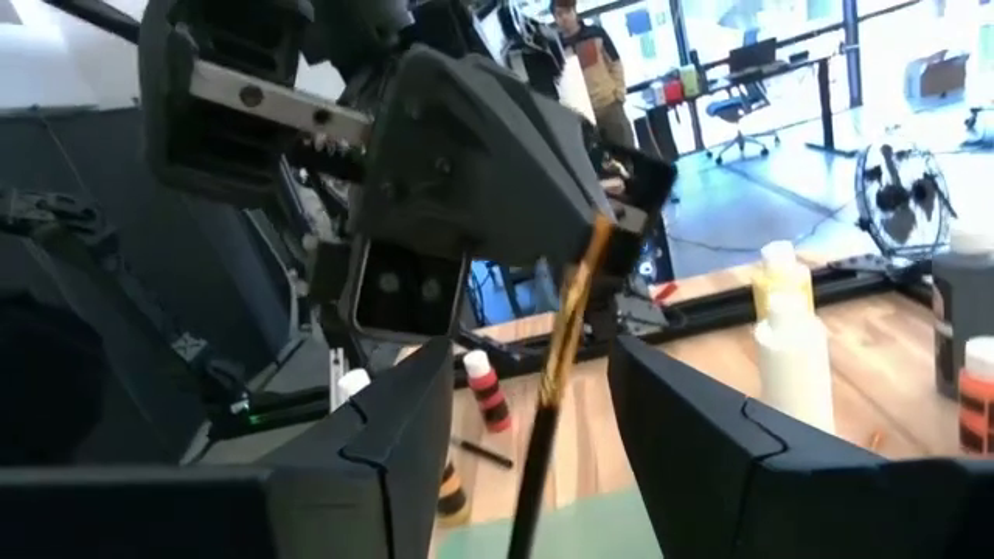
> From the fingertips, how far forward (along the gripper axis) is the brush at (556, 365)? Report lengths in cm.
0.9 centimetres
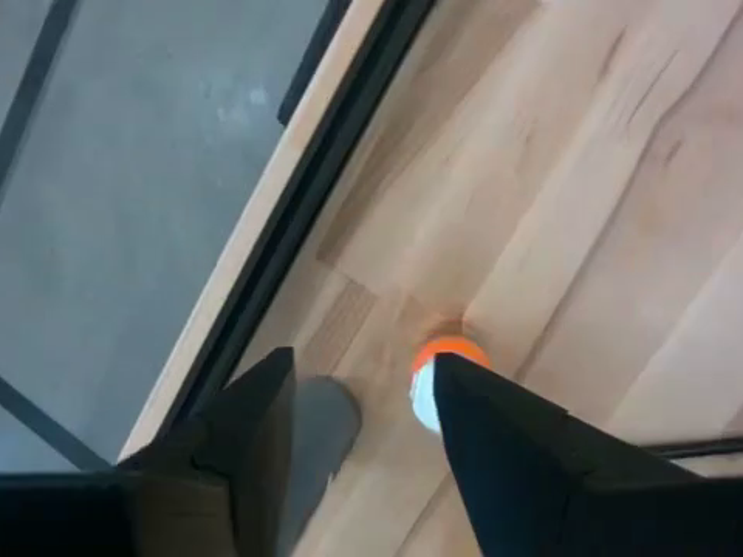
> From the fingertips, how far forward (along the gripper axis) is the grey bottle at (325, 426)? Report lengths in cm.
10.7 centimetres
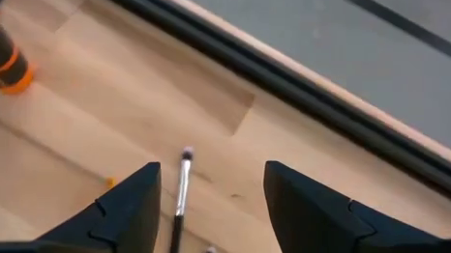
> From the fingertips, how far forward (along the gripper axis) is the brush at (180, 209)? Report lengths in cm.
9.7 centimetres
